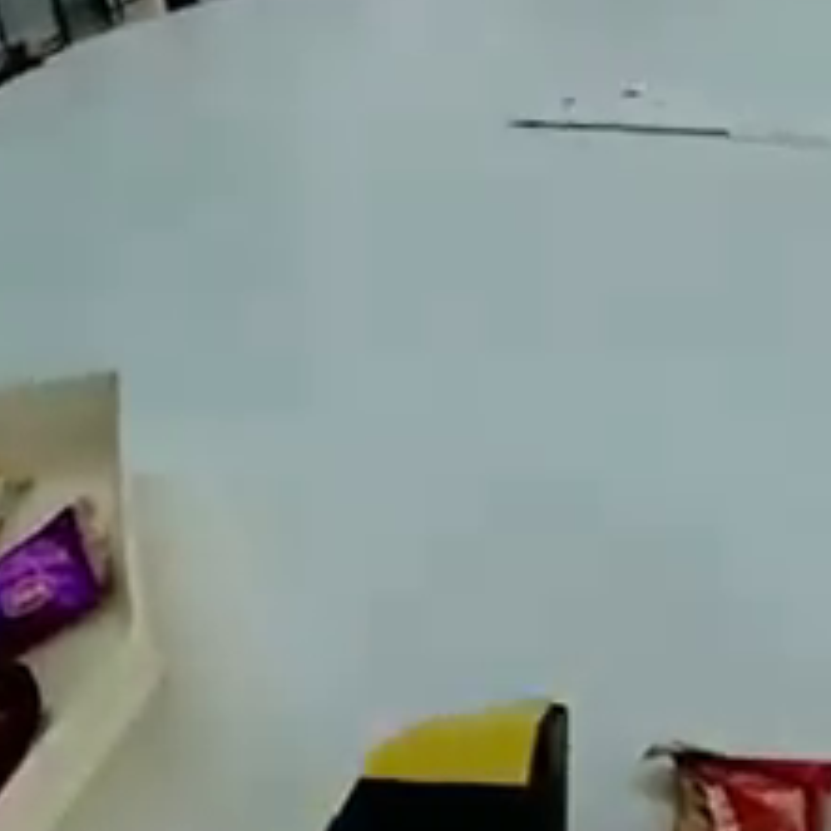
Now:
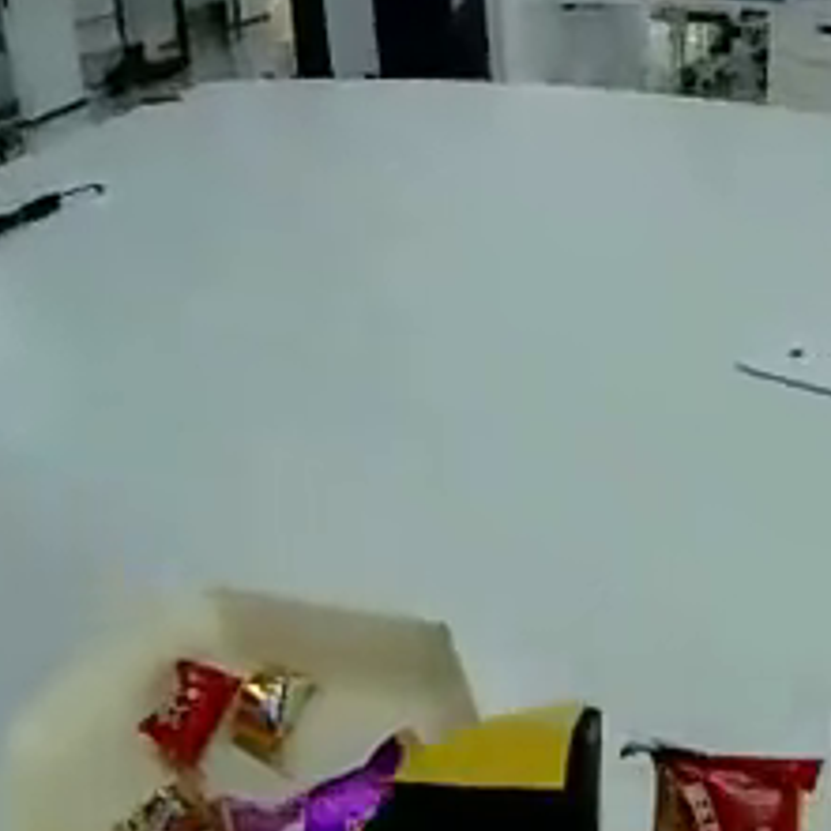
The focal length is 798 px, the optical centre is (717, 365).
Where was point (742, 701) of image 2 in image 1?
[441, 417]
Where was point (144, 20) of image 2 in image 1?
[23, 20]
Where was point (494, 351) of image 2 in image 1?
[268, 163]
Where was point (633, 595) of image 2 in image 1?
[344, 333]
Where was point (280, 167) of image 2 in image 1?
[117, 86]
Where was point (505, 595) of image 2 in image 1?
[220, 361]
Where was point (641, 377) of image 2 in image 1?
[404, 150]
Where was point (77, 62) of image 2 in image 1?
out of view
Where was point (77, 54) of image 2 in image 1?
out of view
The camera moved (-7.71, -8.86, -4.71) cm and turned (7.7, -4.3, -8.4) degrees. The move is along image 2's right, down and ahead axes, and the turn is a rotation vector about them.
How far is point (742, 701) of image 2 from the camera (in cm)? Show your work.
Same point in image 1: (441, 417)
Lens distortion: too large to triangulate
Depth ≈ 27.4 cm
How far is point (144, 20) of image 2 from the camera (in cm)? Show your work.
Same point in image 1: (23, 20)
Lens distortion: too large to triangulate
Depth ≈ 570.6 cm
